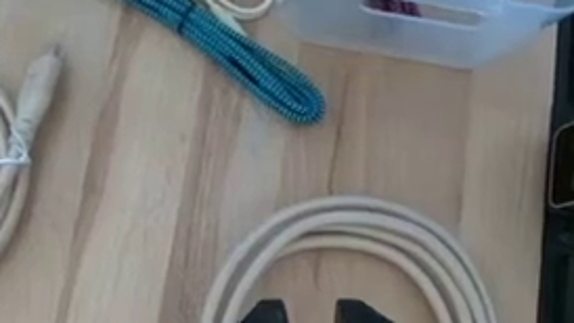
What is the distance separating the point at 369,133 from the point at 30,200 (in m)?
0.17

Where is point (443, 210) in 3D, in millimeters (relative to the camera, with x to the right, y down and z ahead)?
(78, 25, 347)

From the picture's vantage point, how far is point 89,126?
329 mm

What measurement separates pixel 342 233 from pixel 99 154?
12.4cm

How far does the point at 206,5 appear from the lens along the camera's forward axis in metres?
0.35

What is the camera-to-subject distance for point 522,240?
35.0 cm

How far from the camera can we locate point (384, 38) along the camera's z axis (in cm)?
34.9

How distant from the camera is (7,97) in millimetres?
325

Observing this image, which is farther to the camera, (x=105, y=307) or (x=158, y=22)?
(x=158, y=22)

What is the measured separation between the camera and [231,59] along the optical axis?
0.34 metres

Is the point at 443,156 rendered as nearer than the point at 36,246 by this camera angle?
No

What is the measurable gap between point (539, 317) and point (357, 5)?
0.18 meters

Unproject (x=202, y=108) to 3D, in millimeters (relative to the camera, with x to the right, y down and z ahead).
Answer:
(-43, -26, 341)

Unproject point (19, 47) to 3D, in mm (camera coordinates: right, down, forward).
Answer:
(-134, -57, 335)

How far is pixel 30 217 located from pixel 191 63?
110 millimetres

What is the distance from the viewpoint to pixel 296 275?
32.4 cm

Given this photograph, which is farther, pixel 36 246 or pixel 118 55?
pixel 118 55

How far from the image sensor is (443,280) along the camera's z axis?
325 mm

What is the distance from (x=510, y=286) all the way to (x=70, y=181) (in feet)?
0.73

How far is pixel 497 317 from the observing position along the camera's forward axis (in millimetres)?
337

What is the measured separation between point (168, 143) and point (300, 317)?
0.348ft
